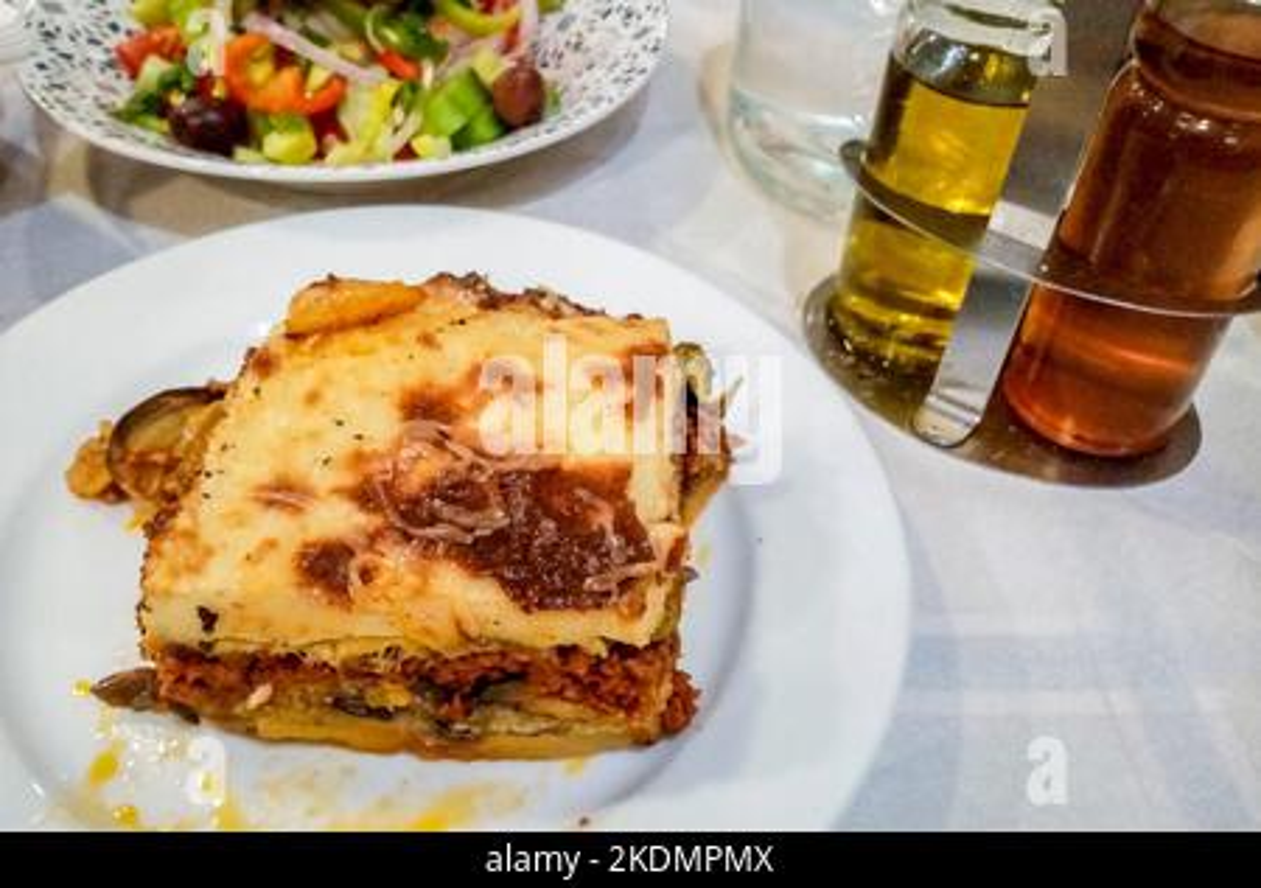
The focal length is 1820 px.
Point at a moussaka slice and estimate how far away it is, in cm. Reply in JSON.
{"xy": [424, 528], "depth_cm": 40.5}
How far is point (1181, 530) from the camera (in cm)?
48.8
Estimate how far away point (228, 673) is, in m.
0.413
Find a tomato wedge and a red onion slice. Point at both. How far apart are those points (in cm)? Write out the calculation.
Tomato wedge: pixel (273, 79), depth ≈ 56.0 cm
Red onion slice: pixel (312, 51), depth ≈ 57.0 cm
Offset in the image plane ≈ 1.5 cm
Depth offset = 57.0 - 56.0 = 1.0 cm
Total distance = √(offset in the image plane² + depth offset²) = √(1.5² + 1.0²) = 1.8 cm
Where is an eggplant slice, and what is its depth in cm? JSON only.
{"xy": [149, 449], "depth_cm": 45.1}
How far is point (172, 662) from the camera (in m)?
0.411
